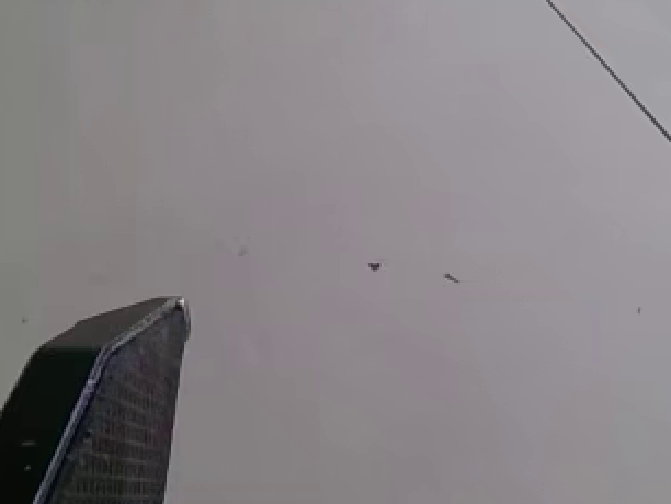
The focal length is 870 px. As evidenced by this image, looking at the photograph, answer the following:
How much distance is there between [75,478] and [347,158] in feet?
0.613

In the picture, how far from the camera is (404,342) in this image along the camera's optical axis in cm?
21.7

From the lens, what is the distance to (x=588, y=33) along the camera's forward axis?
1.015 ft

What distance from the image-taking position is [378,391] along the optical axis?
0.681 feet

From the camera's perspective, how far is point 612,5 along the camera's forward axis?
0.322m

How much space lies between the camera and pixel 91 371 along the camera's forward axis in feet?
0.236

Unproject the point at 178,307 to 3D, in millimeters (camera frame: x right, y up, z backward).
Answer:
(-18, -6, -100)

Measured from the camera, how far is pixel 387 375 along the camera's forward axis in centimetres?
21.1

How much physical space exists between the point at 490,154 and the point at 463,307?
0.058 metres

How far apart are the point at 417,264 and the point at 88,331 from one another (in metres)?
0.156

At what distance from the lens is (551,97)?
11.24 inches

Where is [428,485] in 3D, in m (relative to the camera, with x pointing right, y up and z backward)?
(0.021, -0.053, -0.197)

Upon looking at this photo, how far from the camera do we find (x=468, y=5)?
0.300m

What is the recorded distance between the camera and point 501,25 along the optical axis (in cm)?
29.9

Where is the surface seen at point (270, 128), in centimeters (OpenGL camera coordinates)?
(-1.8, 3.5, -24.3)
